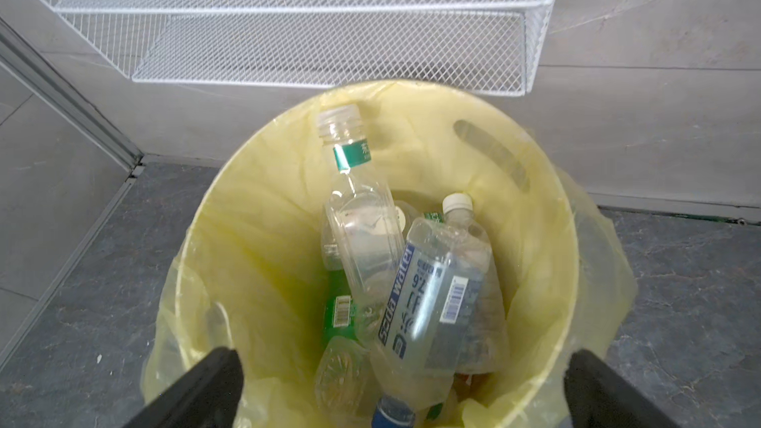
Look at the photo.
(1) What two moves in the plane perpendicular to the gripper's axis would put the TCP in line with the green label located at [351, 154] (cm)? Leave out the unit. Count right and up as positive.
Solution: -4.1, -3.2
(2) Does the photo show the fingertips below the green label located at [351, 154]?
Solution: yes
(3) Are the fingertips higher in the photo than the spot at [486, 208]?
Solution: no
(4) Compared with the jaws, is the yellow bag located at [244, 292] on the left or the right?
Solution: left
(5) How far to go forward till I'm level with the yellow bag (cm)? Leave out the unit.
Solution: 14.1
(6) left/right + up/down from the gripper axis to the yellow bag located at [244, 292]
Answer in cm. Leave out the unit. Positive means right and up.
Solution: -12.4, -11.7
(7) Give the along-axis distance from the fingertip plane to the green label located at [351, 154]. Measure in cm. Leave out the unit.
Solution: 20.4
